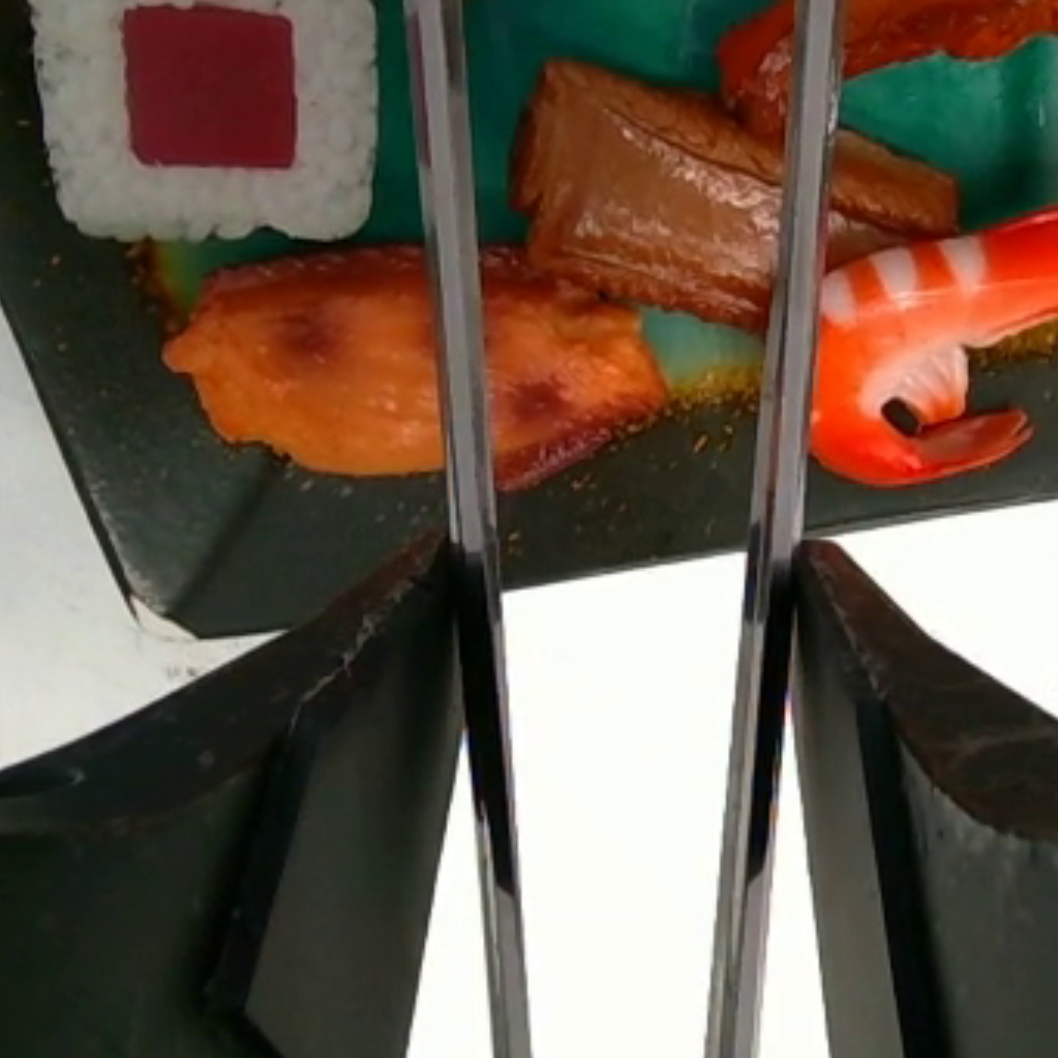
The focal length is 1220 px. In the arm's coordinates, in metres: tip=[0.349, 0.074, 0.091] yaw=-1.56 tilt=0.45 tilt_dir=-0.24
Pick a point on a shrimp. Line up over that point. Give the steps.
Shrimp: at (904, 308)
Where the gripper would land: (603, 388)
Offset right in the image ≈ 0.044 m
Offset up in the image ≈ 0.017 m
Image right, in the arm's axes = (cos(yaw), sin(yaw)) = (cos(-1.56), sin(-1.56)) = (0.011, -1.000)
Image up, in the arm's axes = (-sin(yaw), cos(yaw)) = (1.000, 0.011)
Move = offset right * image right + offset up * image up = 0.044 * (0.011, -1.000) + 0.017 * (1.000, 0.011) = (0.017, -0.044) m
New position = tip + move = (0.349, 0.074) + (0.017, -0.044) = (0.366, 0.030) m
Distance to move = sqrt(0.017^2 + (-0.044)^2) = 0.047 m
Already lined up (within 0.02 m)? 0.047 >= 0.02, so no
